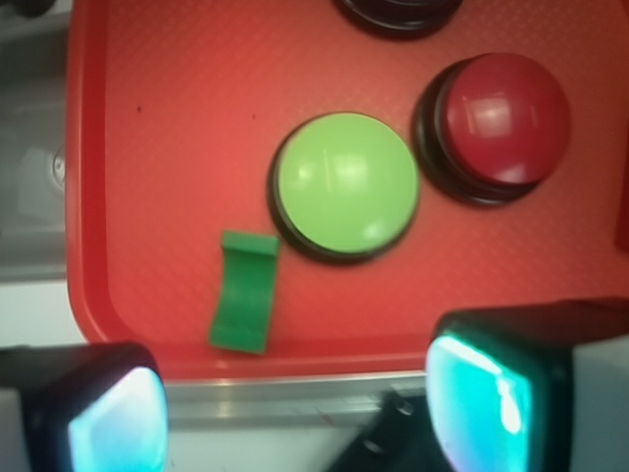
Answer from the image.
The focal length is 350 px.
> how far away is the point at (305, 322) from the camera in this shot
(Unit: meters)
0.220
> Range to the block at pixel (244, 291), in meters?
0.204
> How far back from the lens is the point at (221, 120), in meters?
0.228
> Depth to the point at (289, 427), please. (Unit: meters)
0.210
> What is the distance between the camera and the point at (278, 26), in meters?
0.233
> Find the real distance, not the image one, between the block at pixel (244, 291) and the point at (221, 120). (Unit: meters)
0.113
> Tell me the distance between the camera and the point at (162, 344). (Unit: meters)
0.215
